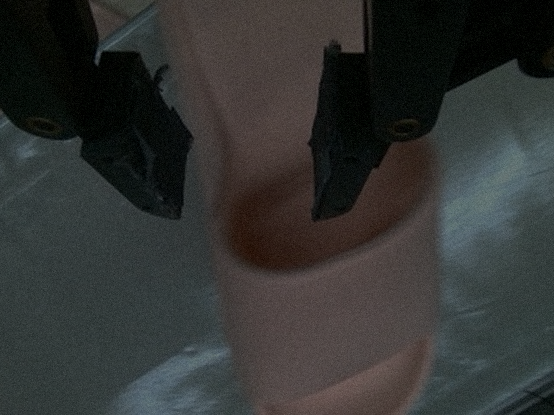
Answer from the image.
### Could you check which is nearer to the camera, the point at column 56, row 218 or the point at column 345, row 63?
The point at column 345, row 63.

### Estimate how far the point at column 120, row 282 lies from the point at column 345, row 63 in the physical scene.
0.36m.

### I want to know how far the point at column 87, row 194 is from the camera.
0.36m.

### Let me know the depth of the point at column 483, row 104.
0.36m.

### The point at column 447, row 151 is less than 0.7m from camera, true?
Yes.

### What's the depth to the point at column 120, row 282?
0.37m.

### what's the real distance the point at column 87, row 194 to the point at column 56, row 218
0.04m.

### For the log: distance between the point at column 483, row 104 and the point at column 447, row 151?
0.06m.

